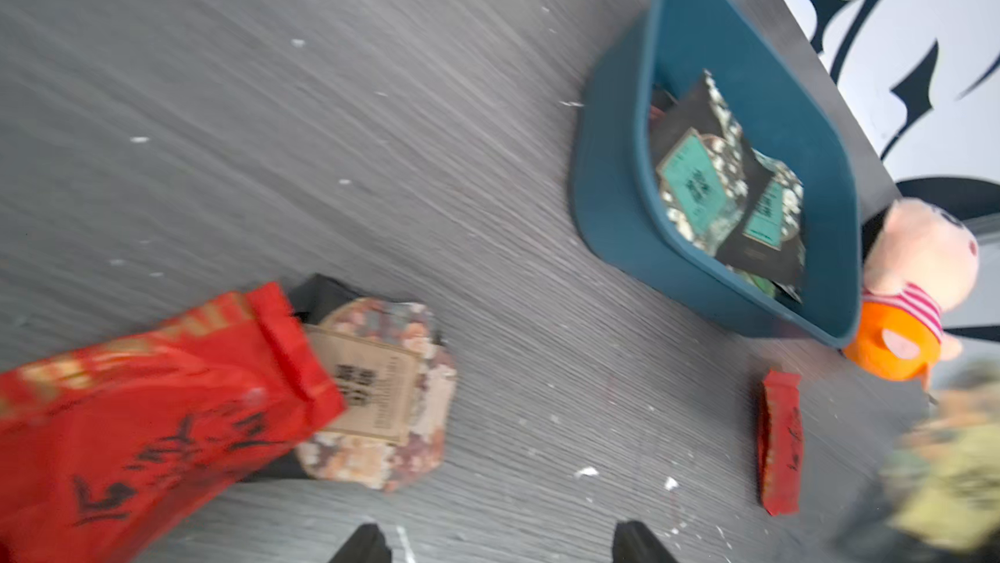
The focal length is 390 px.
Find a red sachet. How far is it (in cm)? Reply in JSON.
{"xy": [106, 425], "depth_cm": 10.8}
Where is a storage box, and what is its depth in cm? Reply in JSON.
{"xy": [608, 188], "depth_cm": 19.8}
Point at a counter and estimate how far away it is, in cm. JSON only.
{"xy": [227, 140], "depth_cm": 15.3}
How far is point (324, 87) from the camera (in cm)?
17.4
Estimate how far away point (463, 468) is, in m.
0.188
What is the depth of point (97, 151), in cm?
13.3
